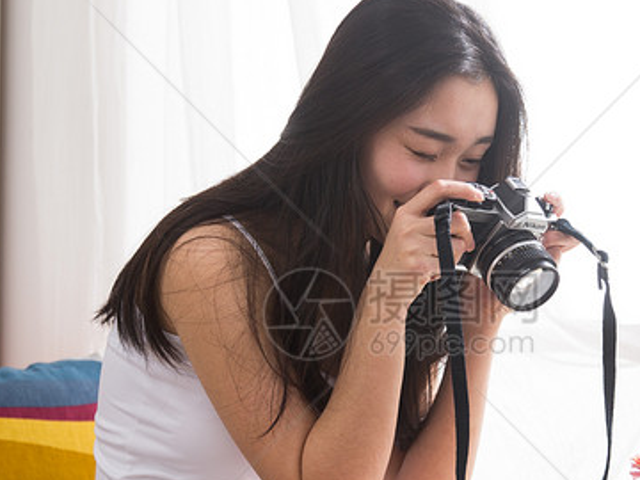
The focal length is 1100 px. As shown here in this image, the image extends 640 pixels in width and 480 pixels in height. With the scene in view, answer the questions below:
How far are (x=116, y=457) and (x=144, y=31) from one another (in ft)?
2.70

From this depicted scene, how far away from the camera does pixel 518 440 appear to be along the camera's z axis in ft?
4.75

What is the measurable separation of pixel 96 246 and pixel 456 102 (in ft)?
2.60

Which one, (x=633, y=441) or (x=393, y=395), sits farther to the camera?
(x=633, y=441)

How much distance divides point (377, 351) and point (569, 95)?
561 mm

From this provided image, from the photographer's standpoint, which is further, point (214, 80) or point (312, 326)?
point (214, 80)

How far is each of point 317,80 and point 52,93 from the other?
755mm

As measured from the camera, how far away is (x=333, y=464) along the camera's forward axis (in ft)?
3.48

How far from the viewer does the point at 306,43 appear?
157 cm

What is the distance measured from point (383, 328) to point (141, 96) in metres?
0.88

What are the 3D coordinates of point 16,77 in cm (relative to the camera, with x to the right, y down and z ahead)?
(-51, -27, 195)

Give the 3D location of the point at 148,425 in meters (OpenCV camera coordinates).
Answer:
(-0.19, 0.20, 1.20)

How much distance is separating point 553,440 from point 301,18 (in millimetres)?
682

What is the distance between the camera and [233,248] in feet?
3.88

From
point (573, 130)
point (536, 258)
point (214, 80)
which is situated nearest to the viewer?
point (536, 258)

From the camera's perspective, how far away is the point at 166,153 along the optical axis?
5.80 ft

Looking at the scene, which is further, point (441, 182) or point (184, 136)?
point (184, 136)

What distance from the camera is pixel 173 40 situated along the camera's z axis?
1773 millimetres

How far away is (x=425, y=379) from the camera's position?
1.38m

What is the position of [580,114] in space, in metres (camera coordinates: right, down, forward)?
(0.34, -0.17, 1.45)

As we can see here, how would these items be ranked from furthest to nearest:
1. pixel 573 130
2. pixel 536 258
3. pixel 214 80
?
1. pixel 214 80
2. pixel 573 130
3. pixel 536 258

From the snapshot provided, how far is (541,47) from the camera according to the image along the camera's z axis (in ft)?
4.82

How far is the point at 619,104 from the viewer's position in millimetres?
1435
